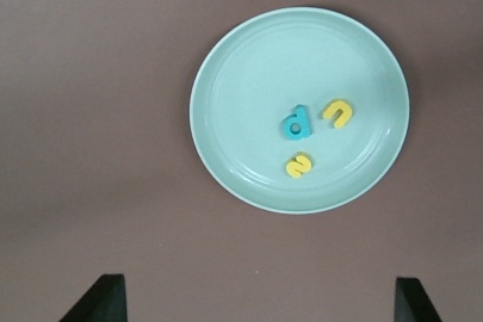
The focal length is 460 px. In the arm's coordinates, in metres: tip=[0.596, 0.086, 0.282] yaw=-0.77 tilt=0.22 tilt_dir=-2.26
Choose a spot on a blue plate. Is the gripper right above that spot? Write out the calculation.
Blue plate: pixel (288, 59)
Spot straight below the gripper: (274, 84)
Offset right in the picture ≈ 0.013 m
Offset up in the picture ≈ 0.024 m
Picture right, in the arm's axes = (cos(yaw), sin(yaw)) = (cos(-0.77), sin(-0.77)) = (0.718, -0.696)
Picture up, in the arm's axes = (-sin(yaw), cos(yaw)) = (0.696, 0.718)
Move = offset right * picture right + offset up * picture up = 0.013 * (0.718, -0.696) + 0.024 * (0.696, 0.718) = (0.026, 0.008) m
Target = tip + move = (0.596, 0.086) + (0.026, 0.008) = (0.622, 0.094) m
Distance to move = sqrt(0.026^2 + 0.008^2) = 0.027 m
Lined up (within 0.02 m)? 0.027 >= 0.02, so no
